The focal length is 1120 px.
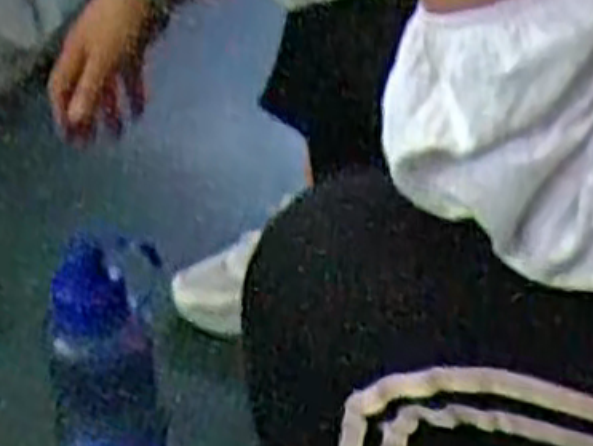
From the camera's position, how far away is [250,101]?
1022 millimetres

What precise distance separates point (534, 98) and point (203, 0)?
21.23 inches

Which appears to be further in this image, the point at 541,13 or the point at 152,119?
the point at 152,119

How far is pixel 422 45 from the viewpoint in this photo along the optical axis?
0.460 m

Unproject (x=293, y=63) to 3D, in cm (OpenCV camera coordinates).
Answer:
(-0.2, -13.6, 96.8)

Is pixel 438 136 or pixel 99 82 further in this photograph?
pixel 99 82

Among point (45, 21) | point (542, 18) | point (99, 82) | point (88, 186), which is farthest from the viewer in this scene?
point (45, 21)

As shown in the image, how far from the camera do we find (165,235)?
3.895ft

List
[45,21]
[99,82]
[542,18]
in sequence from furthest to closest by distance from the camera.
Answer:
[45,21] → [99,82] → [542,18]

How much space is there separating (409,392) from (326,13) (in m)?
0.460

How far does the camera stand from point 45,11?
5.371 ft

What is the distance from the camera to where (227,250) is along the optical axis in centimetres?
118.3

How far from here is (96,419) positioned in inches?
37.79

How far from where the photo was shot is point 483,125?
0.433 m

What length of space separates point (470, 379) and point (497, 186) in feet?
0.315

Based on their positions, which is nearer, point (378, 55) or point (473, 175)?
point (473, 175)

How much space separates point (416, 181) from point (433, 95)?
38 mm

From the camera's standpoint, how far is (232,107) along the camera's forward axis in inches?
41.02

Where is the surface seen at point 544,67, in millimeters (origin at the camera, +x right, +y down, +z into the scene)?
(95, -60, 428)

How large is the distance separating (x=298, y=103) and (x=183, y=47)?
11.3 cm

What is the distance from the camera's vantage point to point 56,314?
91.4 cm

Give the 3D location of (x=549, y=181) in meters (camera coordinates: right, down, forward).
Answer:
(0.104, -0.017, 0.455)

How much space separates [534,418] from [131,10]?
0.567 metres
